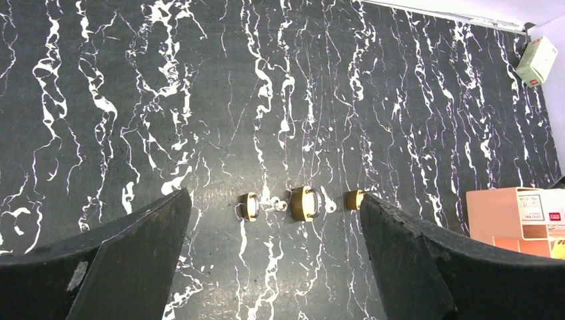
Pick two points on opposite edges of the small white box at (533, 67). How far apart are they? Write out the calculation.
True span ≈ 11.5 cm
Endpoints: (525, 84), (548, 39)
Span in pixels = √((548 - 525)² + (84 - 39)²) = 51 px
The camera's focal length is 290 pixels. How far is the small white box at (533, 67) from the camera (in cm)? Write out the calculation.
Depth = focal length · true span / span in pixels = 290 · 11.5 / 51 = 65.4 cm
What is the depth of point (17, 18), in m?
0.348
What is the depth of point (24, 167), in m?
0.324
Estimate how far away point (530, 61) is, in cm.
64.3
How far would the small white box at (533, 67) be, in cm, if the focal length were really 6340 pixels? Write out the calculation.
Depth = focal length · true span / span in pixels = 6340 · 11.5 / 51 = 1429.6 cm
